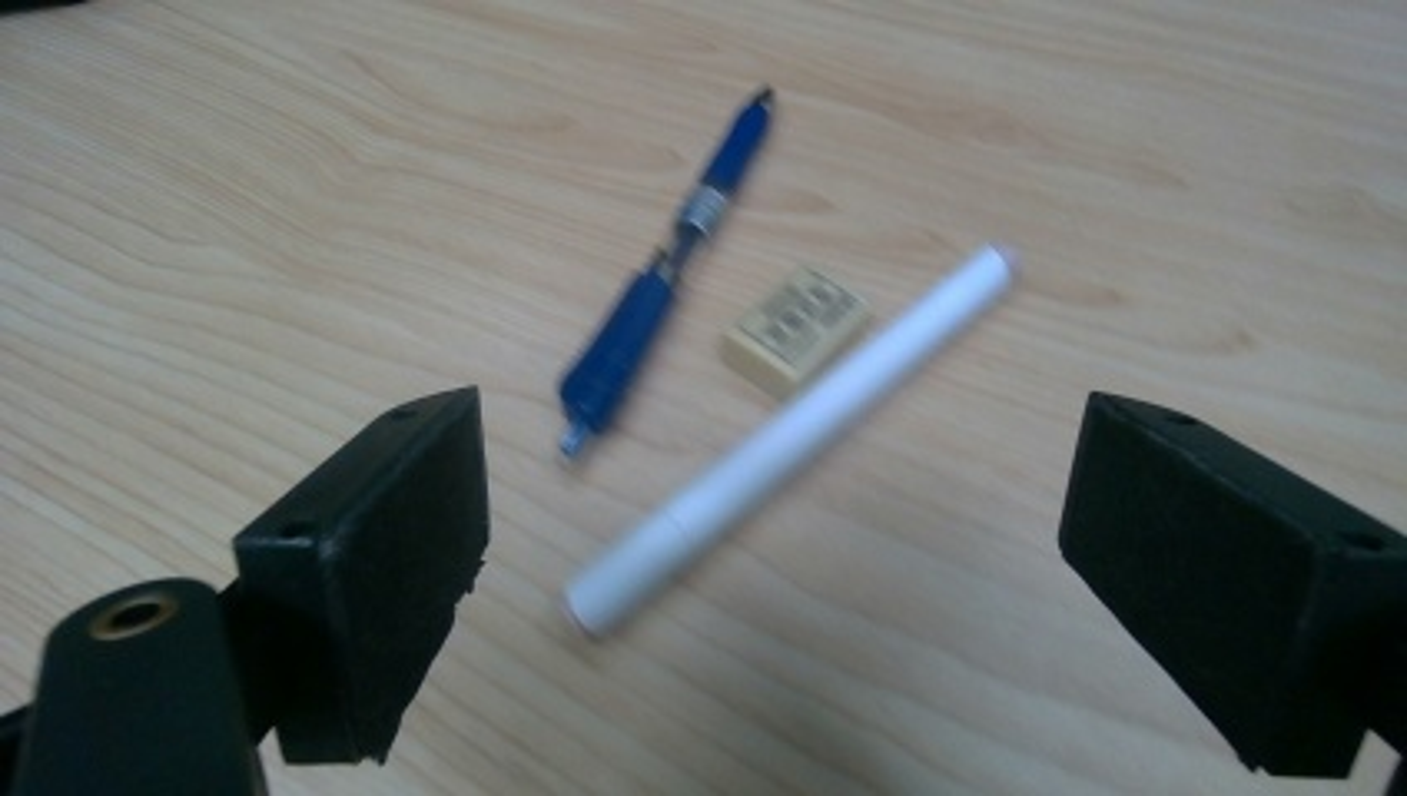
Tell me which of the small pale eraser and the white pen seen at (x=665, y=542) sits nearer to the lens. Reply in plain English. Answer: Of the small pale eraser and the white pen seen at (x=665, y=542), nearest the camera position is the white pen.
Please estimate the real-world length of the small pale eraser, taking its longest visible dimension. Reply in plain English. Answer: Along its longest axis, the small pale eraser measures 3.3 cm.
open gripper how much for the white pen seen at (x=665, y=542)? Reply in plain English. Answer: Width-wise, the white pen seen at (x=665, y=542) comes in at 1.2 cm.
